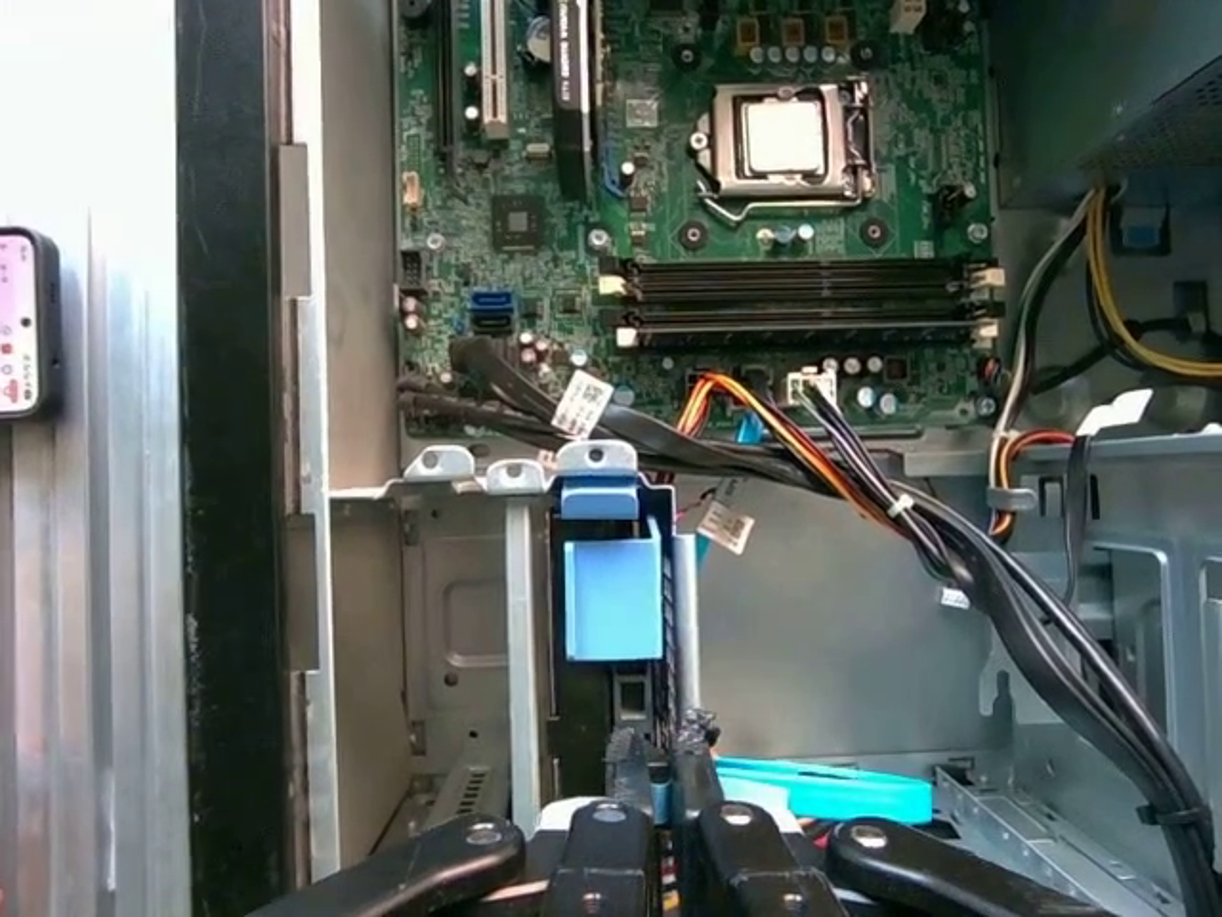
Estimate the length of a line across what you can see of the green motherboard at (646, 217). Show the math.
Physical size ~ 24.2 cm
Edges: (401, 217), (990, 217)
Size in pixels = 990 - 401 = 589 px
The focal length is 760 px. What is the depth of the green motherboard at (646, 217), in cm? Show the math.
Distance = focal length * physical size / size in pixels = 760 * 24.2 / 589 = 31.2 cm
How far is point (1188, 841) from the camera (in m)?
0.189
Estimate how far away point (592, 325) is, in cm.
30.5
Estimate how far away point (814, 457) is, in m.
0.254
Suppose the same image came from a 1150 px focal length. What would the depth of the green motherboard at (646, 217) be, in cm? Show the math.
Distance = focal length * physical size / size in pixels = 1150 * 24.2 / 589 = 47.2 cm
